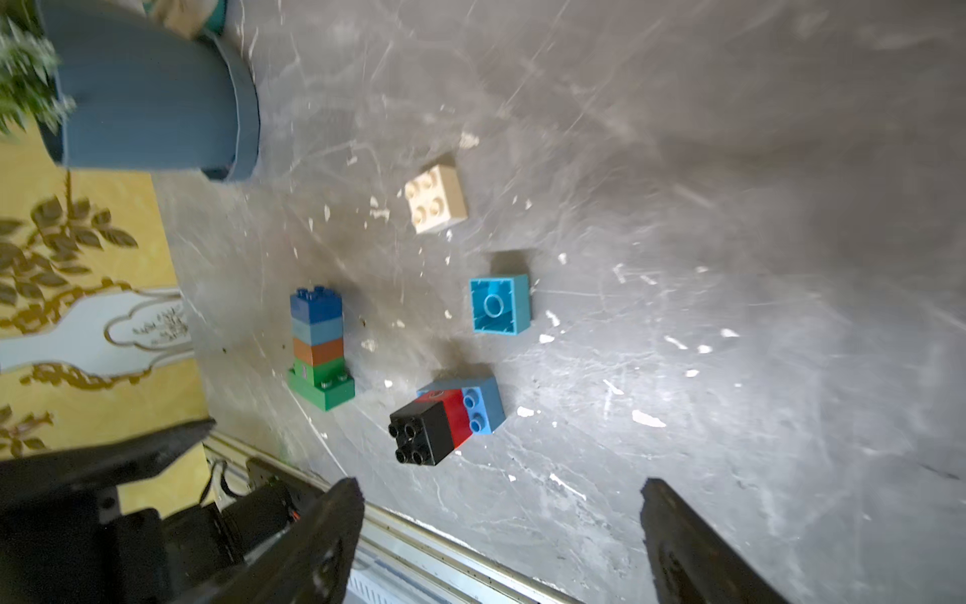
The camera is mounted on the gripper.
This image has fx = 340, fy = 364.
| offset from gripper axis to the plant pot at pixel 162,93 | Left by 28.4 centimetres, up by 10.8 centimetres |
| fingertip advance needed to reach the light blue brick at pixel 320,332 | 20.5 centimetres |
| the light blue brick at pixel 320,332 left-right relation to gripper | Left |
